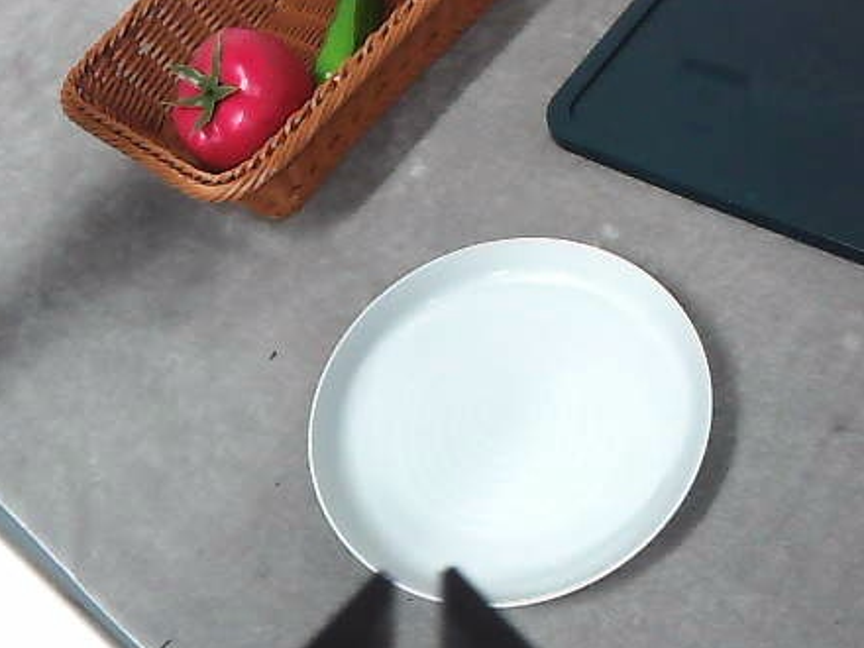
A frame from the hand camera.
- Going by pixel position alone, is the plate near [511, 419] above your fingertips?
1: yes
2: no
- 1
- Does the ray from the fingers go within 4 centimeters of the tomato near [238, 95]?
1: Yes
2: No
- 2
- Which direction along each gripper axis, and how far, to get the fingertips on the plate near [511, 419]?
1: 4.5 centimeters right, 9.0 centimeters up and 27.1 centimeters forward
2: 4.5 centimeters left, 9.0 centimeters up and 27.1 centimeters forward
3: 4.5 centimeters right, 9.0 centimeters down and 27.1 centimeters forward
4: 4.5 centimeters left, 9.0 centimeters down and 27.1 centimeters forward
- 3
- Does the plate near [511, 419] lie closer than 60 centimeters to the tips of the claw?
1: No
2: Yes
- 2
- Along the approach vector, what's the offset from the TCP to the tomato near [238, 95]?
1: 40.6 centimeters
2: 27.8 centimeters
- 1
